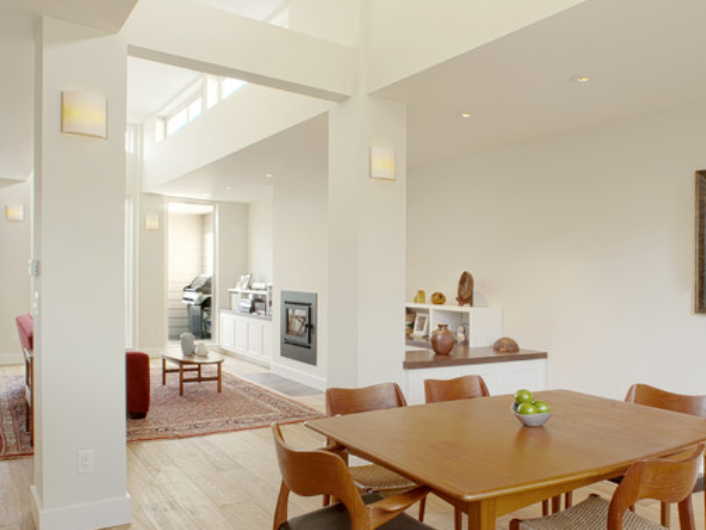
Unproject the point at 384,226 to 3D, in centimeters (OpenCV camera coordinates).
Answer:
(21, -24, 417)

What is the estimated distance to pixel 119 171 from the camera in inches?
126

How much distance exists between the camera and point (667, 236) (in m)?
4.13

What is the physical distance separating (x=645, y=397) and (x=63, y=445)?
294 cm

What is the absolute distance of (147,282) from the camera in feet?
30.0

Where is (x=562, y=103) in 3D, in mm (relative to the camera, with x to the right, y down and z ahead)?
(1343, -1013, 4095)

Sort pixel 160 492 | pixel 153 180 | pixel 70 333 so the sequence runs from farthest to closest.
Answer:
pixel 153 180 > pixel 160 492 > pixel 70 333

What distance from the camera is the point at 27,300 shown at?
28.4ft

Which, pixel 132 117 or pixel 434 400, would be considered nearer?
pixel 434 400

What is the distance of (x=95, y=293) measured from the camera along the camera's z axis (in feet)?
10.1

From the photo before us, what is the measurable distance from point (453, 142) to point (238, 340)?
528cm

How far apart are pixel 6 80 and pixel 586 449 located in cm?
411

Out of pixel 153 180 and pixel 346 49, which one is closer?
pixel 346 49

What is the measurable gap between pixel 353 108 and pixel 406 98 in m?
0.35

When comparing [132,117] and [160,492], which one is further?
[132,117]

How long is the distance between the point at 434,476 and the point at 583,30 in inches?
87.2

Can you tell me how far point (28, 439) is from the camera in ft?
15.4

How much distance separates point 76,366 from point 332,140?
2.28 metres

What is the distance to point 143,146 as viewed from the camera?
902cm

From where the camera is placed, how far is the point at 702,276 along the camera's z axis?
3877 mm

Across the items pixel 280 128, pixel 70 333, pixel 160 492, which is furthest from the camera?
pixel 280 128

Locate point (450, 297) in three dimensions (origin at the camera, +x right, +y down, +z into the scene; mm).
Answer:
(934, 337, 5930)

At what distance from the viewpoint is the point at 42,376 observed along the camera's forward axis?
2.98 meters
